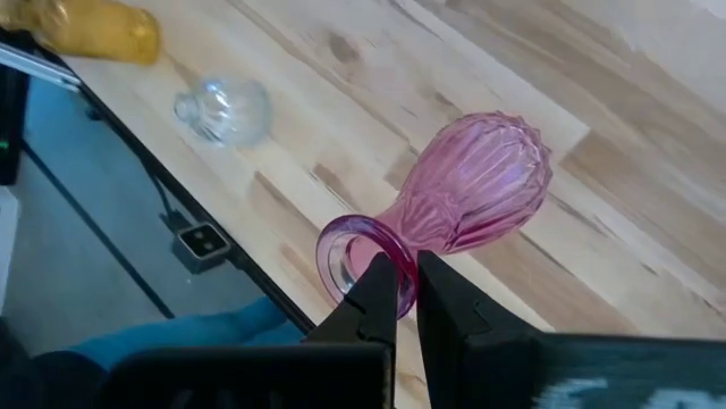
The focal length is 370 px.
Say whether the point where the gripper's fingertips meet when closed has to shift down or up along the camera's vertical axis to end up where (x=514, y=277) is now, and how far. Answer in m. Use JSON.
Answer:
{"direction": "down", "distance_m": 0.041}

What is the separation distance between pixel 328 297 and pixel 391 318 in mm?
336

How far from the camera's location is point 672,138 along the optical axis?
0.781 ft

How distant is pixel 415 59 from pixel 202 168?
28.2 centimetres

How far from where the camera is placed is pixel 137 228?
194.2cm

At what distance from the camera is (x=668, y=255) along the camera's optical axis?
25.1cm

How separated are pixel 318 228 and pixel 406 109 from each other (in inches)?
5.92

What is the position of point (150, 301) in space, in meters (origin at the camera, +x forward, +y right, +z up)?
(2.028, -1.225, -0.533)

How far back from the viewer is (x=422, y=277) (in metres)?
0.088

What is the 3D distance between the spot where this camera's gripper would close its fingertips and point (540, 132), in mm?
212

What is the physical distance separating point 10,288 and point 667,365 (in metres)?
4.016

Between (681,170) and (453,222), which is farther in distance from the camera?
(681,170)

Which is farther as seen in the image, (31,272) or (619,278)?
(31,272)

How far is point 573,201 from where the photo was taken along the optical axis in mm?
271

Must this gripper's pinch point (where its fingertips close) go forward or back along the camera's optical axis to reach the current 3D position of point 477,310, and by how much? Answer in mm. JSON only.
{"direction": "back", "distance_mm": 40}

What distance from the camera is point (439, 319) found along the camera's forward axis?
2.83 inches

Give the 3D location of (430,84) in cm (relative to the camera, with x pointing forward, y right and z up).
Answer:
(30.0, 4.9, 9.9)

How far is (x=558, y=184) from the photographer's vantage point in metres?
0.273

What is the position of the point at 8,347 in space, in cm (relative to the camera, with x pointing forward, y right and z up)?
(285.8, -283.1, -110.4)

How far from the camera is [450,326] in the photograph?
0.213ft

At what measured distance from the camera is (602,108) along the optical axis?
252 mm

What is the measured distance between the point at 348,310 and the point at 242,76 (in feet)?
1.223

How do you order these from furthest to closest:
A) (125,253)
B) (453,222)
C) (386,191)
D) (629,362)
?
(125,253), (386,191), (453,222), (629,362)

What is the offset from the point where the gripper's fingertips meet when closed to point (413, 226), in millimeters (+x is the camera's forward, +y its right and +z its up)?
(27, 5, 11)

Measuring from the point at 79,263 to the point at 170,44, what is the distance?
2.523m

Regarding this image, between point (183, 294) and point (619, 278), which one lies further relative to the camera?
point (183, 294)

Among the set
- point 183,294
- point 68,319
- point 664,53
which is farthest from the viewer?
point 68,319
